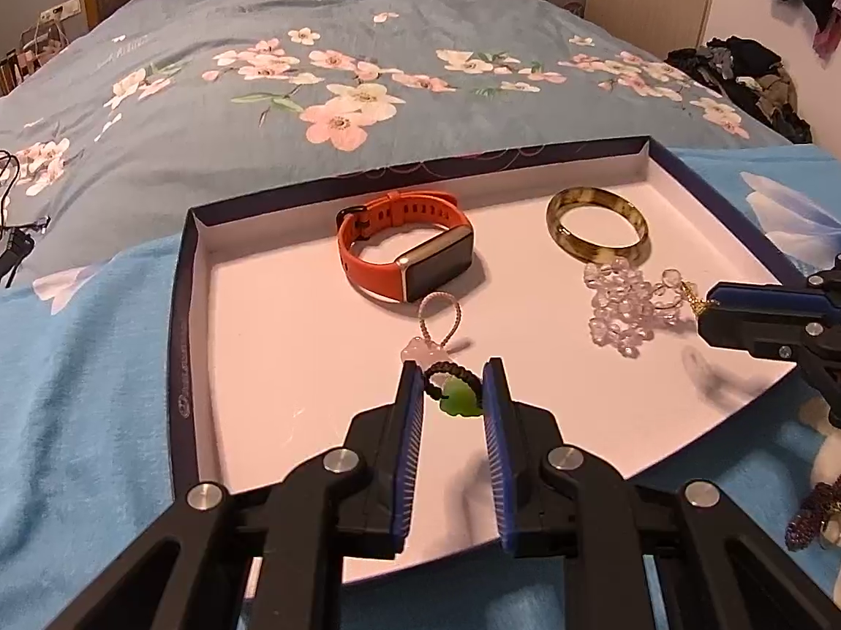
If this photo were rotated a quarter turn anticlockwise, which part would the tray at (280, 350) end up in, top or bottom?
bottom

If they were exactly equal in size, which would fill more of the frame: the green charm or the orange watch?
the green charm

Is the tray at (280, 350) closer to the image's right edge than to its left edge?
no

